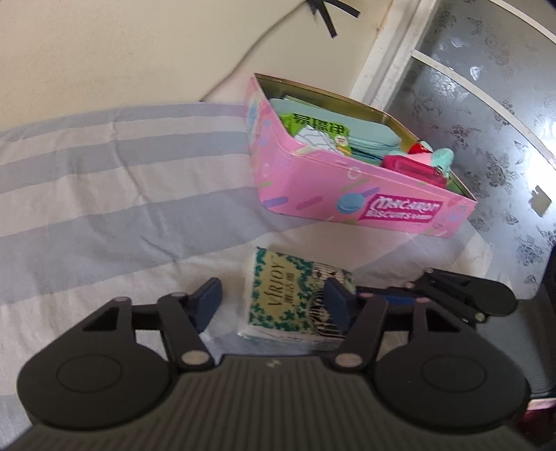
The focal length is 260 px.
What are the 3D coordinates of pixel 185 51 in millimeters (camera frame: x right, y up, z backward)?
(-131, 262, -316)

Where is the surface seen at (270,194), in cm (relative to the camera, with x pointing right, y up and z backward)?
(-0.1, 2.4, -21.8)

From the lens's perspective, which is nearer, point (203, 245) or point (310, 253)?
point (203, 245)

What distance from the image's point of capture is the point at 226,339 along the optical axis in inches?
5.18

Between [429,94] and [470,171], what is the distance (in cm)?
21.2

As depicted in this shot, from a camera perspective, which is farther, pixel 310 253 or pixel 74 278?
pixel 310 253

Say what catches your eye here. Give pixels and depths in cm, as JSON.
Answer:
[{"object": "pink pouch", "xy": [413, 168], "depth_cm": 25.4}, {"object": "pink rectangular biscuit tin", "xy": [347, 187], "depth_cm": 21.3}, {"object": "grey-and-white striped bedsheet", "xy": [104, 194], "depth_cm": 17.7}, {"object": "small green-and-cream floral-print tissue pack", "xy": [278, 295], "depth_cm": 13.3}, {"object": "green packet", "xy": [320, 130], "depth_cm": 27.5}]

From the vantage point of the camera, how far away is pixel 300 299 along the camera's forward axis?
0.443 ft

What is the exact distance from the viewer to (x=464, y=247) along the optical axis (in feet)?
1.015

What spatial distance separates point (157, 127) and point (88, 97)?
13.8 cm

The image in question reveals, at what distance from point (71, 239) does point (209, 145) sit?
185mm

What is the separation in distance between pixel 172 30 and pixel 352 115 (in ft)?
1.206

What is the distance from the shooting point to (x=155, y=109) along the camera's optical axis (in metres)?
0.327

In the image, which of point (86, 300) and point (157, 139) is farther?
point (157, 139)

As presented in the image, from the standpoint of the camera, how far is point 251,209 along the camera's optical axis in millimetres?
218

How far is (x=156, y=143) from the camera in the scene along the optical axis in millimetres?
253

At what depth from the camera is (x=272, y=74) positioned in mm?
441

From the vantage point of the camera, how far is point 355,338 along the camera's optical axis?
6.8cm
